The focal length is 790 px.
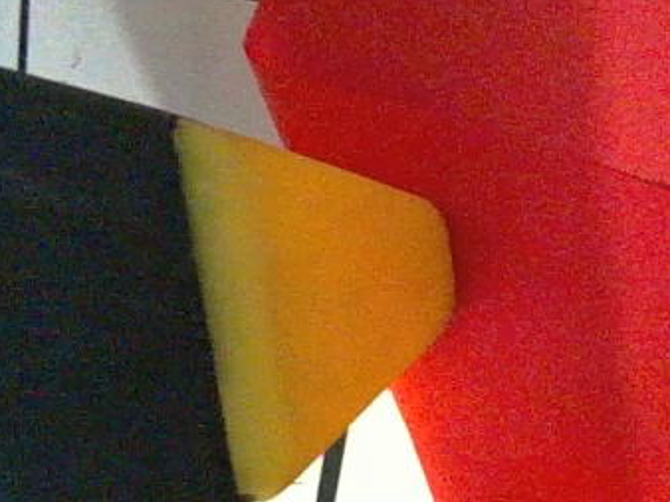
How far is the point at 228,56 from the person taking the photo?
0.125 metres

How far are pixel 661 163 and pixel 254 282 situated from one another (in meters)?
0.043

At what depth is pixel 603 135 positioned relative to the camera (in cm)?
8.2

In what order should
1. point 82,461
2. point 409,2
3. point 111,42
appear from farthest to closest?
point 111,42 > point 409,2 > point 82,461

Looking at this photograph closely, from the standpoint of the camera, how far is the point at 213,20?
0.127m

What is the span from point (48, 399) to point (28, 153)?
20 millimetres

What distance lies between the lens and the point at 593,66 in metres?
0.083

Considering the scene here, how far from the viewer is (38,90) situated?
0.217ft

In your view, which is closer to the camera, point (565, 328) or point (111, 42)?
point (565, 328)

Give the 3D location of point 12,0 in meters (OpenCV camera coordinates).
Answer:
(-0.065, -0.050, 0.171)

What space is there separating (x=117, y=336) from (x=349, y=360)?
0.023 meters

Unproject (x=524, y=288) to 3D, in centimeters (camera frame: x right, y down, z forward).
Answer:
(2.2, 0.4, 9.0)

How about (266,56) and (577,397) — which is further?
(266,56)

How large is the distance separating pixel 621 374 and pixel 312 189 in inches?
1.52

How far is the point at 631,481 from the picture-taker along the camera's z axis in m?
0.081

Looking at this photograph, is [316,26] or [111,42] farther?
[111,42]

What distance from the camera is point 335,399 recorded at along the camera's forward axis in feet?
0.253

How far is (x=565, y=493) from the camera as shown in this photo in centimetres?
8.7

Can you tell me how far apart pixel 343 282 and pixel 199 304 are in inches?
0.64

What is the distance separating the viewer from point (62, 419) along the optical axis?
0.067m

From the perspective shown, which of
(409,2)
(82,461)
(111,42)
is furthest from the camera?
(111,42)

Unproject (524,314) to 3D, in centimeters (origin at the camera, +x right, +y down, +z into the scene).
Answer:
(2.2, 0.7, 9.0)
